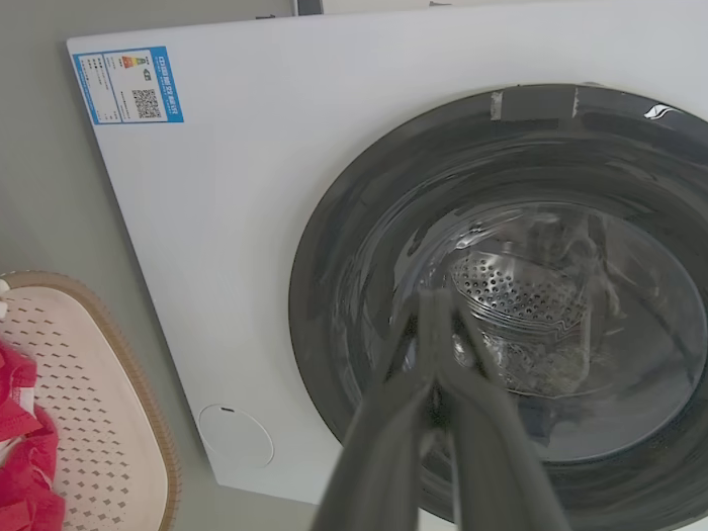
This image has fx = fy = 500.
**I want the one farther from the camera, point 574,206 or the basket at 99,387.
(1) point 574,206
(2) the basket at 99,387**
2

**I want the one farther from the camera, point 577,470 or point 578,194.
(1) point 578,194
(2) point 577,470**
2

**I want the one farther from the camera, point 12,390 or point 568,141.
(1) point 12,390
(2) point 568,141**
1

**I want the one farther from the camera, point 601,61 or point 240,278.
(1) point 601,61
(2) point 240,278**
2

